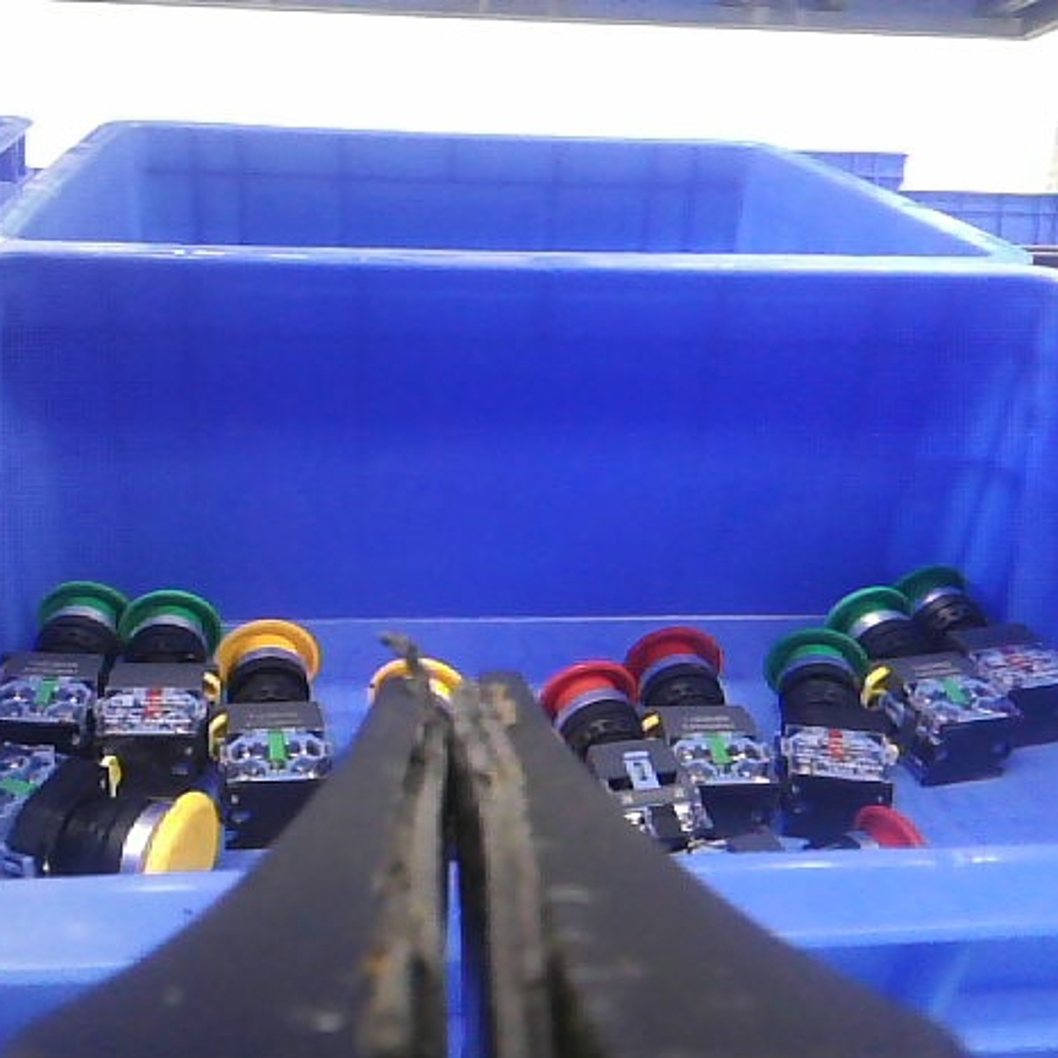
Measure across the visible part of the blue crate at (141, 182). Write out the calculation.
Actual size ≈ 42.3 cm
Opposite edges: (36, 180), (901, 200)
Size in pixels = √((901 − 36)² + (200 − 180)²) = 865 px
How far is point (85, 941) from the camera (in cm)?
14.8
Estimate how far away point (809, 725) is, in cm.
38.7
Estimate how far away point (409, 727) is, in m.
0.111
